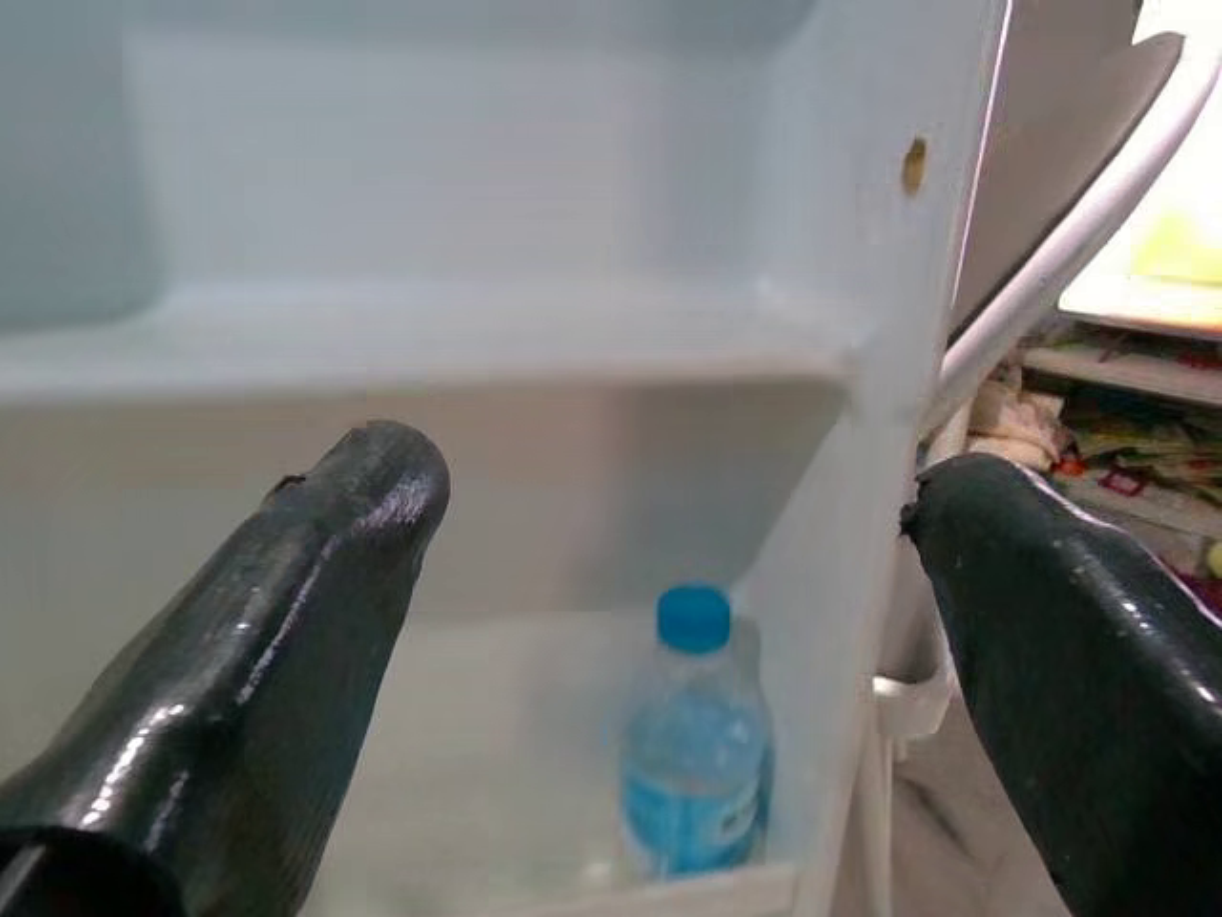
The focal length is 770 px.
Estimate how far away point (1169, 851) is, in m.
0.060
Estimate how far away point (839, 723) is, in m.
0.289
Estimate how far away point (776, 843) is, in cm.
33.2
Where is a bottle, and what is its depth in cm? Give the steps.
Location: (699, 746)
Opposite edges: (695, 585), (695, 874)
Size in pixels = 874 - 585 = 289 px
Actual size ≈ 12.2 cm
Distance = focal length * actual size / size in pixels = 770 * 12.2 / 289 = 32.5 cm
